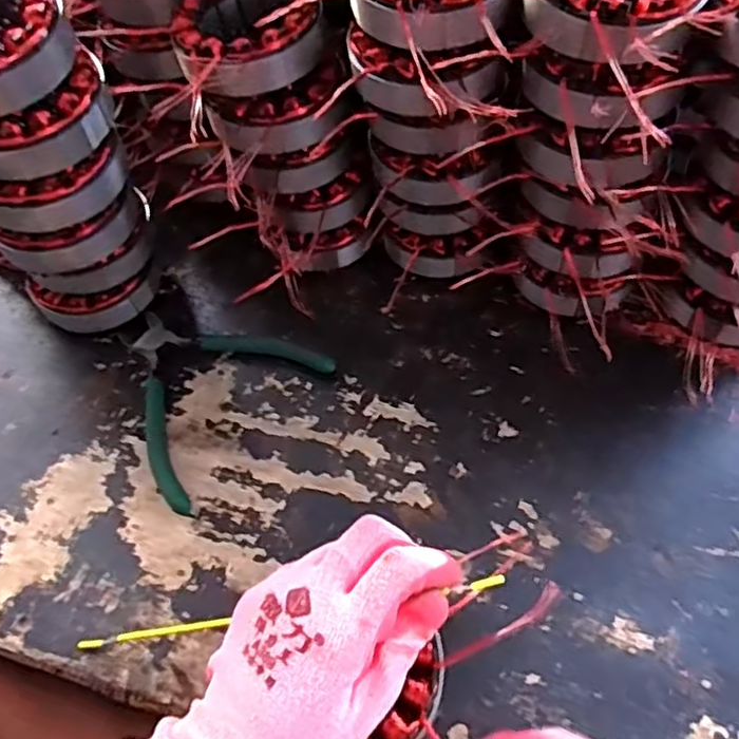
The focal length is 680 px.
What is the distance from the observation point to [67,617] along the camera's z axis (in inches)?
15.61

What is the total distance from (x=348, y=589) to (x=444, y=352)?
0.208 meters

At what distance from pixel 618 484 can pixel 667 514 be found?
1.22 inches

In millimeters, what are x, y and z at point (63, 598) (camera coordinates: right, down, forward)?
(-173, 128, 402)

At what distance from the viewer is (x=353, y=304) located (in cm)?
49.7

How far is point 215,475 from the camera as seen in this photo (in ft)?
1.433

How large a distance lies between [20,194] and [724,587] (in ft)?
1.443

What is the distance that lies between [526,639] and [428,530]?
0.253 ft

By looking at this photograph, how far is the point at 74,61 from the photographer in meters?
0.347

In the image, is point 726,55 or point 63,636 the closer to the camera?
point 726,55

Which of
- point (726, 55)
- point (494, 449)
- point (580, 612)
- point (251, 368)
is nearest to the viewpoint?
point (726, 55)

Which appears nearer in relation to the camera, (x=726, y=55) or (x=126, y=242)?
(x=726, y=55)

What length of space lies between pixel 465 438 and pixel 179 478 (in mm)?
180

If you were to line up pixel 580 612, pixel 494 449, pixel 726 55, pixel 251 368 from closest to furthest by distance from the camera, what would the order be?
1. pixel 726 55
2. pixel 580 612
3. pixel 494 449
4. pixel 251 368

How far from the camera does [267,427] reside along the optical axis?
454mm

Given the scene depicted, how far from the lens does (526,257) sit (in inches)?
18.11

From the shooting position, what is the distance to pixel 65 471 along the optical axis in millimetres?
447

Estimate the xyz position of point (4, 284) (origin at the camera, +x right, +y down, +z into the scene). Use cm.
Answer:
(-28.4, -6.7, 53.2)

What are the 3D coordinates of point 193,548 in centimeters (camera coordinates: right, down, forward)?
(-10.3, 10.3, 41.4)

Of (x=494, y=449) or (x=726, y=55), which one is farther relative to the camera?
(x=494, y=449)

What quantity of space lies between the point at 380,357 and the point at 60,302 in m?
0.225

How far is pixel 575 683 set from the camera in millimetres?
365

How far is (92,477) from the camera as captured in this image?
0.443m
